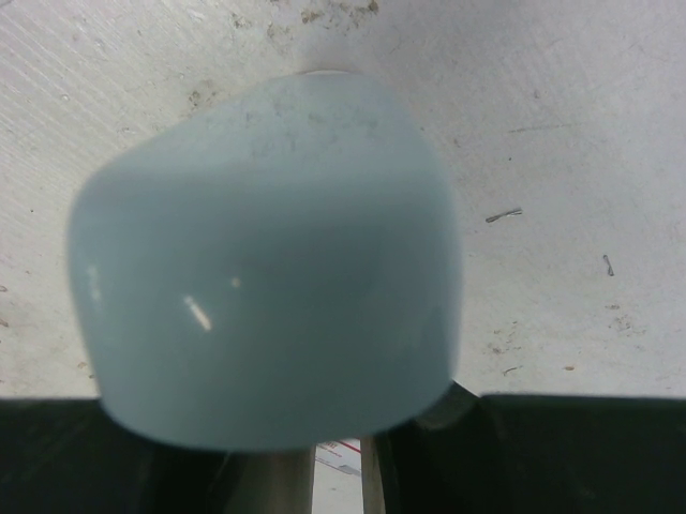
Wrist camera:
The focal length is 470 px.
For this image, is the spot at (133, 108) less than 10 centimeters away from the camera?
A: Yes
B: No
B
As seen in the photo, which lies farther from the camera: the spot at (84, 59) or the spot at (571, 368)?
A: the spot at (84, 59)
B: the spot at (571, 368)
B
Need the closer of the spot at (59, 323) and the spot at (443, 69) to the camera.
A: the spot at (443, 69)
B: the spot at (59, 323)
A
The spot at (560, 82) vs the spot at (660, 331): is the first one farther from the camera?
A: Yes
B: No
B
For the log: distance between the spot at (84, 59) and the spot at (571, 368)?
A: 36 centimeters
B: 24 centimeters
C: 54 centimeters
B
